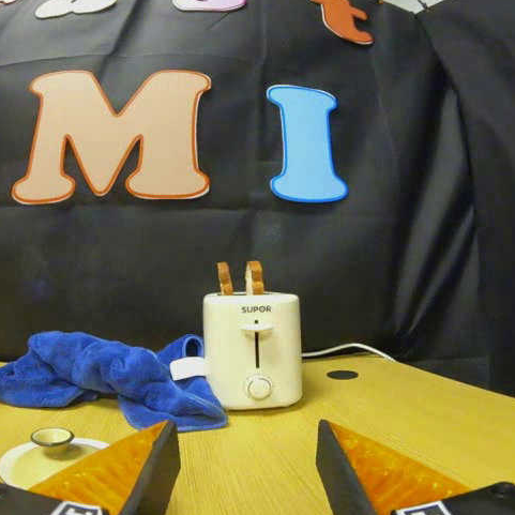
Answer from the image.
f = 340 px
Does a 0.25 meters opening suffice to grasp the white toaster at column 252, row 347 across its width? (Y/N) Y
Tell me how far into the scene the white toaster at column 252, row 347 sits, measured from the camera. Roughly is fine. 43 centimeters
